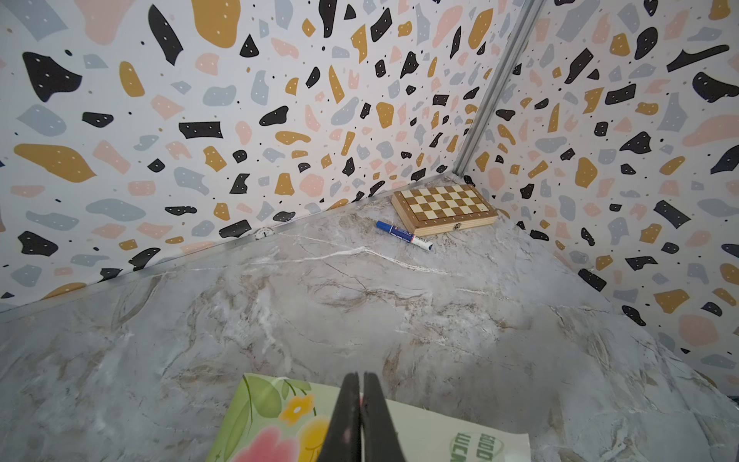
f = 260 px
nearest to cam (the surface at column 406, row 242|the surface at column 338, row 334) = The surface at column 338, row 334.
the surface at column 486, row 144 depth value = 744 millimeters.
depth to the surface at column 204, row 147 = 391 millimeters.
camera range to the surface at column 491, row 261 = 575 millimeters.
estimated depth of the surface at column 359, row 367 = 392 millimeters.
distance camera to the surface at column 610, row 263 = 603 millimeters.
